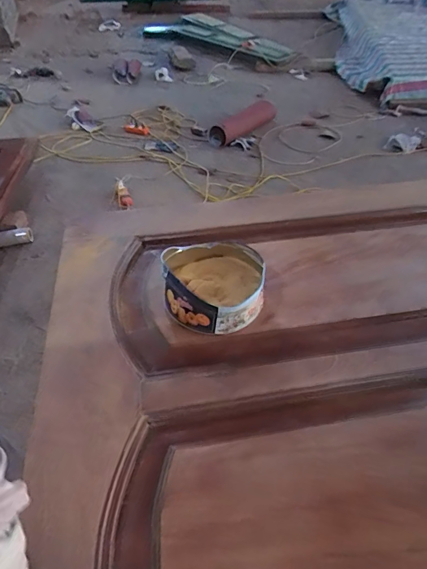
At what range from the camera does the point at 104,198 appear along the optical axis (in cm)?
210.5

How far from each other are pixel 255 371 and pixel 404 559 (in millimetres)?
237

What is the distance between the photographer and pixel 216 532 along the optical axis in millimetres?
384

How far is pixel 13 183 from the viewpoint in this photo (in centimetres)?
205.4

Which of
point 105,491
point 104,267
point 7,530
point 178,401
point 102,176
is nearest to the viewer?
point 7,530

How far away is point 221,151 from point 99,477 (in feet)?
7.562

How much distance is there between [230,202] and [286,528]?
1.928m

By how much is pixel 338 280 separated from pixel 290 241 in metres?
0.128

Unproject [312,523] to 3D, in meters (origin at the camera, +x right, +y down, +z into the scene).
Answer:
(0.097, 0.236, 0.388)

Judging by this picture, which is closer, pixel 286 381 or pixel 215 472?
pixel 215 472

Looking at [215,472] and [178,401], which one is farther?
[178,401]

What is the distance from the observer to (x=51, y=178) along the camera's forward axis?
2.145 m

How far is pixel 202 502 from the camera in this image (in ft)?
1.324

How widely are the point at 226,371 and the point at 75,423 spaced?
7.48 inches

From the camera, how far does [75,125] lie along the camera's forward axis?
262.6 centimetres

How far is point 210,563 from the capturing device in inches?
14.40

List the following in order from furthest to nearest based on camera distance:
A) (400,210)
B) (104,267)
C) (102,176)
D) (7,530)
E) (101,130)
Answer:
(101,130) > (102,176) > (400,210) > (104,267) > (7,530)

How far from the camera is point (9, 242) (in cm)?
178.8

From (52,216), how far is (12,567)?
1888 mm

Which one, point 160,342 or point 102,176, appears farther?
point 102,176

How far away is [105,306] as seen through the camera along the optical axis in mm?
589

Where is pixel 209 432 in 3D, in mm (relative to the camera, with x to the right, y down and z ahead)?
(-4, 178, 473)

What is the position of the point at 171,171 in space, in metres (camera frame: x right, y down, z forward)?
(-0.235, -0.641, 2.231)
